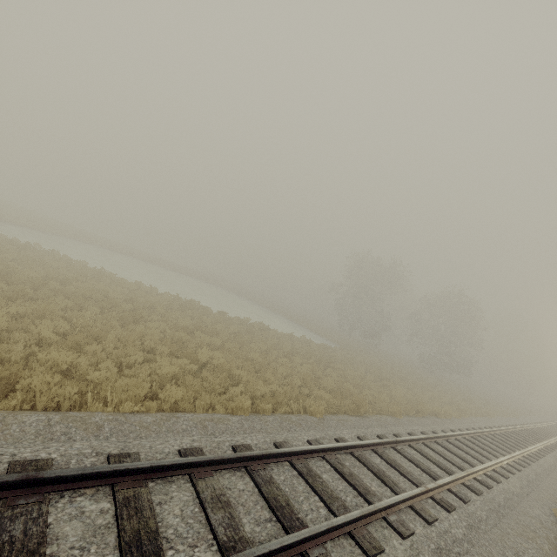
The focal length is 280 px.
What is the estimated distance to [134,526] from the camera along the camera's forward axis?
10.5ft

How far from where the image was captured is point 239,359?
477 inches

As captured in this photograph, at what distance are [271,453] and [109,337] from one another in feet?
22.4

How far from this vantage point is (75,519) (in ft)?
10.1

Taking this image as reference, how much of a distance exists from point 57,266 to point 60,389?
1369cm

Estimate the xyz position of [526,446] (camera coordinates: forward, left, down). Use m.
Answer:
(15.23, -13.54, 9.16)

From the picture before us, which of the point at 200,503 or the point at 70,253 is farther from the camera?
the point at 70,253

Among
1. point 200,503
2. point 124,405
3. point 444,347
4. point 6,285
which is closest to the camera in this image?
point 200,503

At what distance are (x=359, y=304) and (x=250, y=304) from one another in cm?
1592

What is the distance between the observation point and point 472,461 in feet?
31.3

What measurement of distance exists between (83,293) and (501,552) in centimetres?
1601

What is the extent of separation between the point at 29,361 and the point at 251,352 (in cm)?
880

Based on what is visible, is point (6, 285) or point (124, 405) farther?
point (6, 285)

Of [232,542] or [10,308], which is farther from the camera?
[10,308]

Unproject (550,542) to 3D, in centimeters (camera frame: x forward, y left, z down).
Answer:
(686, -669, 650)

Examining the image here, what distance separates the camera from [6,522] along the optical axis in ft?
9.05

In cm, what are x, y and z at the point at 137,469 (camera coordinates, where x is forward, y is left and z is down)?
(379, 191, 260)

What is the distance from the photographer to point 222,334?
14500 millimetres

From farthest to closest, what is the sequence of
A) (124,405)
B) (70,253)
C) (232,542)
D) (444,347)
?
(444,347) → (70,253) → (124,405) → (232,542)

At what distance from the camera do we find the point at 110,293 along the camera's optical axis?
45.7 ft

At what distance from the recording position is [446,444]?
10492 millimetres
